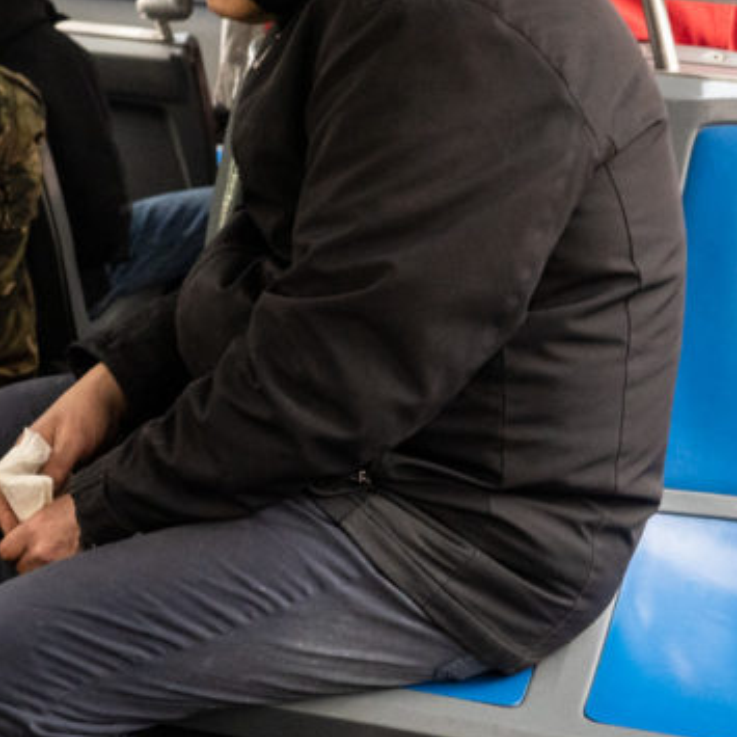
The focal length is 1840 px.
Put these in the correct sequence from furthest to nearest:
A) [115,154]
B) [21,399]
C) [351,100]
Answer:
[115,154] → [21,399] → [351,100]

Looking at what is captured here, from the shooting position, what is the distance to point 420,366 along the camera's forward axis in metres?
1.72

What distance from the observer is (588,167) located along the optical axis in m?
1.73

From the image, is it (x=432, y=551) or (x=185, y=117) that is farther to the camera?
(x=185, y=117)

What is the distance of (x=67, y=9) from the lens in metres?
4.75

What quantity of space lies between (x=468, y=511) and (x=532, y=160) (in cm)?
36

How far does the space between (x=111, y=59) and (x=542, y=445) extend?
7.93 ft

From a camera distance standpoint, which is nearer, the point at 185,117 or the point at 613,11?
the point at 613,11

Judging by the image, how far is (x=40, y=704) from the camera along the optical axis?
1.80 metres

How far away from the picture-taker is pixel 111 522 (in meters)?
1.91

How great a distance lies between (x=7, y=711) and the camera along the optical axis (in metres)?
1.80

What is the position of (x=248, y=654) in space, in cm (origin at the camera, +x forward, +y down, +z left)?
(182, 28, 12)

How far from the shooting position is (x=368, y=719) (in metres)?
1.84

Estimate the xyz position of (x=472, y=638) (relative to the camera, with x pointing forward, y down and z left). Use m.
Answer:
(1.87, 0.27, -0.10)

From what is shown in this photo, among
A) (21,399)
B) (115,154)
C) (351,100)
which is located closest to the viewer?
(351,100)

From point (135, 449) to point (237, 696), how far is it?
0.89 ft

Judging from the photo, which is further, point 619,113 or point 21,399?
point 21,399

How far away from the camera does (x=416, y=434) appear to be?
1844 mm

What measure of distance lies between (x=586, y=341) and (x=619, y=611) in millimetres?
386

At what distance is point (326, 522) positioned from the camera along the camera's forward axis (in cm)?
186

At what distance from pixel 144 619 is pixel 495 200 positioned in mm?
534

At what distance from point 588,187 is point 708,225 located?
0.57m

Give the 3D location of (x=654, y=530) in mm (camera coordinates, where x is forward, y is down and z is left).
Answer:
(2238, 192, -340)
